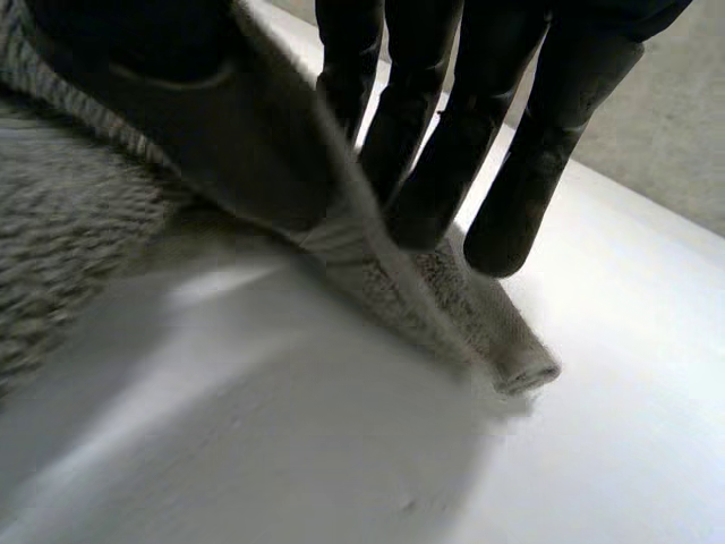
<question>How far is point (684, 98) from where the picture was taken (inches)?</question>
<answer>18.7 inches</answer>
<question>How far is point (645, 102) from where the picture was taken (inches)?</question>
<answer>19.5 inches</answer>
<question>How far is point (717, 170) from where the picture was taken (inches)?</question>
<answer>18.8 inches</answer>
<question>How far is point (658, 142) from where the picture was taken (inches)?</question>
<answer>19.6 inches</answer>
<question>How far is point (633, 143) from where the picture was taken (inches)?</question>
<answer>20.2 inches</answer>
